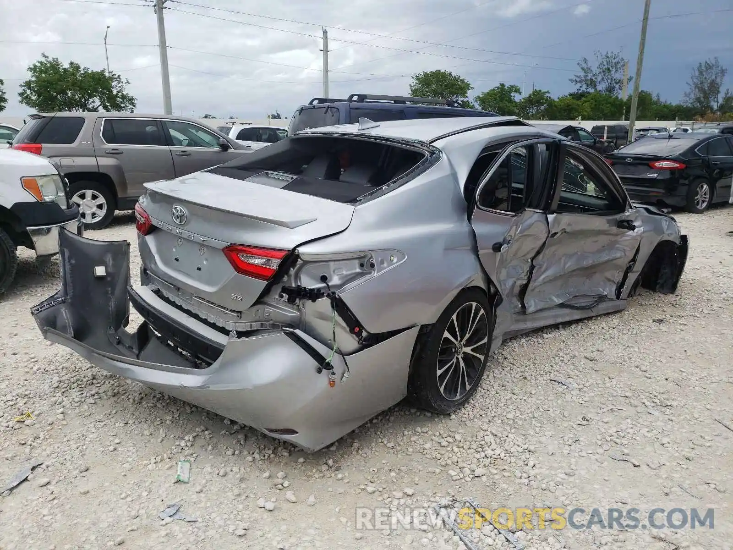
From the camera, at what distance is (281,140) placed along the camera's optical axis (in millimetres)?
4008

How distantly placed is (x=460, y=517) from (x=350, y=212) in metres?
1.47

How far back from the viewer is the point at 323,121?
27.6 ft

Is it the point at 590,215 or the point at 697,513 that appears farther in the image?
the point at 590,215

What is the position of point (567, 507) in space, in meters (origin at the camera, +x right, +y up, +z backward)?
(0.93, -1.07, -2.61)

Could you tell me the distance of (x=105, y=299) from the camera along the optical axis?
3.45 meters

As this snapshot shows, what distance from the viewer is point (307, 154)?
359cm

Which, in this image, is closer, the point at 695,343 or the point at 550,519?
the point at 550,519

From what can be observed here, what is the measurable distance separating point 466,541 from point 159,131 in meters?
8.49

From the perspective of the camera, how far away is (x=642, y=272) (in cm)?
544

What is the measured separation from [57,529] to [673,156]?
1104cm

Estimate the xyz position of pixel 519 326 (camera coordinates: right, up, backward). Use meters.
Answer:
(1.09, -0.37, -4.03)

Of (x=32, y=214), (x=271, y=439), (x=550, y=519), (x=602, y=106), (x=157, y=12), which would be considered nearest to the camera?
(x=550, y=519)

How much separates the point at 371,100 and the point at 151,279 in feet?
21.7

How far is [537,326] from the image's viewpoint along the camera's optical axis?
4.22 metres

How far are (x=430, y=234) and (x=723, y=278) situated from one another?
16.6ft

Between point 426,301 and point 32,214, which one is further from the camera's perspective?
point 32,214

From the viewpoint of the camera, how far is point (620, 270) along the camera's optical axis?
486cm

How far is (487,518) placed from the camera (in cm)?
252

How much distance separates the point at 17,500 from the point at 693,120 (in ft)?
223

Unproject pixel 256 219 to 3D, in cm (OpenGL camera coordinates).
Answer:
(-50, 25, -255)

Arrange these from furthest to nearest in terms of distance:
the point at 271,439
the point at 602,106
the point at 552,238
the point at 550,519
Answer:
the point at 602,106 > the point at 552,238 > the point at 271,439 > the point at 550,519

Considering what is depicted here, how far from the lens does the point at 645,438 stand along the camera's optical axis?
3182 millimetres
